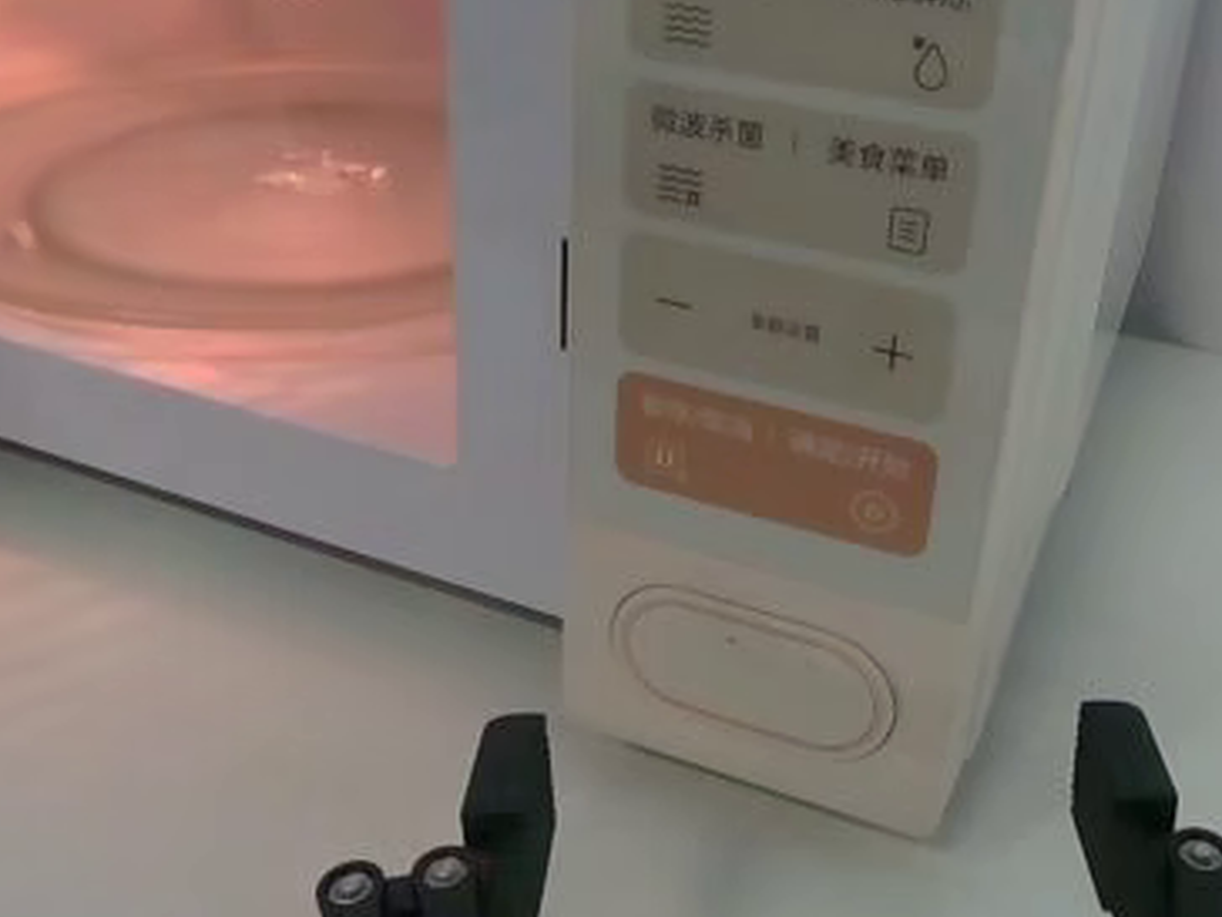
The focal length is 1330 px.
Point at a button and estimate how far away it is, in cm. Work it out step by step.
Position in the image: (753, 676)
Edge pixels: (616, 624), (895, 721)
Apparent size = sqrt((895 - 616)**2 + (721 - 624)**2) = 295 px
Actual size ~ 5.7 cm
Distance from the camera = focal length * actual size / apparent size = 1330 * 5.7 / 295 = 25.7 cm
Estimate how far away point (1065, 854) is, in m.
0.27
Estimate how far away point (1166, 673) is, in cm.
32.9
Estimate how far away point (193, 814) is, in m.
0.27
